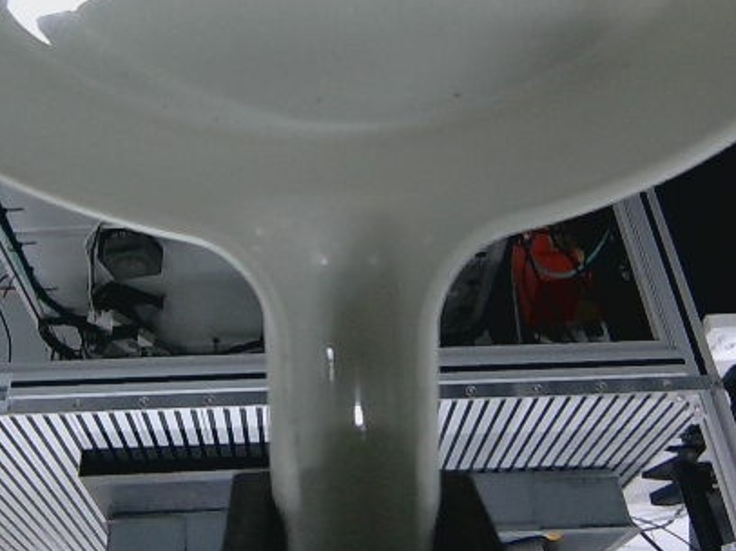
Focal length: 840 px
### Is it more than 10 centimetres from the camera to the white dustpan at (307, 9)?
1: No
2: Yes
2: Yes

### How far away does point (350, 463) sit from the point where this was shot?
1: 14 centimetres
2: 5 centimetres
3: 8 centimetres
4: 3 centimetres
1: 14 centimetres

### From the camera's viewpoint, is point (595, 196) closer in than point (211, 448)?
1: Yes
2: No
1: Yes

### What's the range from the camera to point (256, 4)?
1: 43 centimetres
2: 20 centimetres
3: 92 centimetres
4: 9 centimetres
2: 20 centimetres

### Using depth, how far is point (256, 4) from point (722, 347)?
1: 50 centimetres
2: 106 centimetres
2: 106 centimetres

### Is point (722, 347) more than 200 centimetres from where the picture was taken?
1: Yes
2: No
2: No

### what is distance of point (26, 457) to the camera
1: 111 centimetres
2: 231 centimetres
1: 111 centimetres

